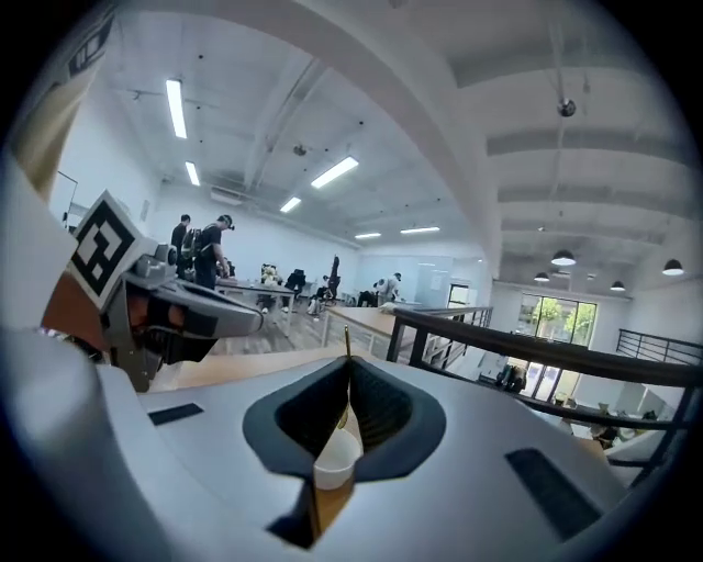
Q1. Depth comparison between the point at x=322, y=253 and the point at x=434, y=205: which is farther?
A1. the point at x=322, y=253

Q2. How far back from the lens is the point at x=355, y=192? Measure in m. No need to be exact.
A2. 4.4 metres

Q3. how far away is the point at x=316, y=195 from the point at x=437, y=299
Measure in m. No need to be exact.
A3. 4.9 metres

